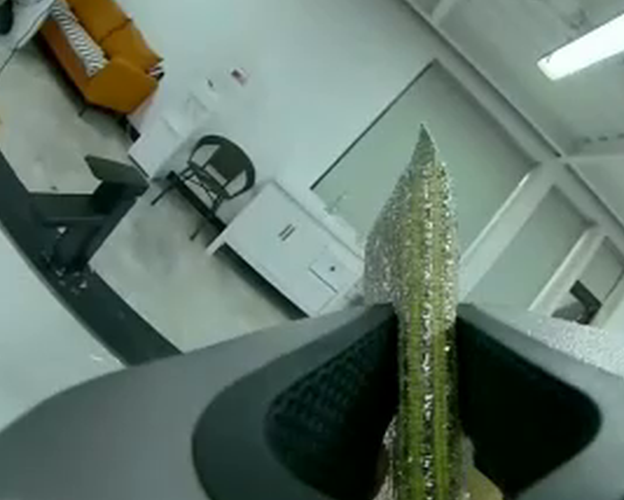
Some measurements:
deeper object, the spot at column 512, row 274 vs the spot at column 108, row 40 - the spot at column 512, row 274
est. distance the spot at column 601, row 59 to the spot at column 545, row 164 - 2.0 m
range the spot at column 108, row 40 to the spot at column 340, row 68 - 2.2 m
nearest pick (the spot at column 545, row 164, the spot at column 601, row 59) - the spot at column 601, row 59
